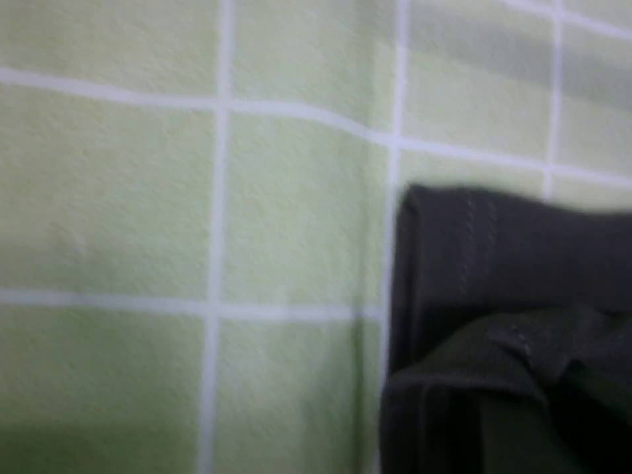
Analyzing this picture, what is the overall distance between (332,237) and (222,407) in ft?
0.135

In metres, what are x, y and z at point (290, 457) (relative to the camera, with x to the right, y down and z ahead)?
(-0.005, 0.045, 0.122)

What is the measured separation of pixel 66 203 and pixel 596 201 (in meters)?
0.132

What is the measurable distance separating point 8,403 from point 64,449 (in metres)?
0.012

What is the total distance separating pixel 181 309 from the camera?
11.2cm

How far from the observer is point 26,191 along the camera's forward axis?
102 millimetres

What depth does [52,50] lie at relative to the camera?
10.5cm

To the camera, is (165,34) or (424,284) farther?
(424,284)

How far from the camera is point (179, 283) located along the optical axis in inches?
4.42

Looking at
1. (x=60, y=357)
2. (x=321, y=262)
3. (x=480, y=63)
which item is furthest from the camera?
(x=480, y=63)

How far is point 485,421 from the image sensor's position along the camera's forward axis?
94 mm

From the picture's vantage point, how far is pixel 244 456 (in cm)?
11.7

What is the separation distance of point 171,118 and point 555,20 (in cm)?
10.5

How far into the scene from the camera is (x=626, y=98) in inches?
6.73

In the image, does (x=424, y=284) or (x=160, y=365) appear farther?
(x=424, y=284)

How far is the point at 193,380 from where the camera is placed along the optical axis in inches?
4.44

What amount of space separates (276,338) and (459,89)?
0.241 feet

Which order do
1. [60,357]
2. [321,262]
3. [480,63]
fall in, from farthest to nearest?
[480,63]
[321,262]
[60,357]

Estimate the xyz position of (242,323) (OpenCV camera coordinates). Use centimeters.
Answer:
(-1.4, 1.7, 11.7)

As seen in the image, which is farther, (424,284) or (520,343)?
(424,284)

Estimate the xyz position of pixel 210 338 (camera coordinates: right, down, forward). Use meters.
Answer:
(-0.020, 0.020, 0.114)

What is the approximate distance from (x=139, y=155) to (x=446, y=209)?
0.070 m

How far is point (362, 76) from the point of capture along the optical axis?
131mm
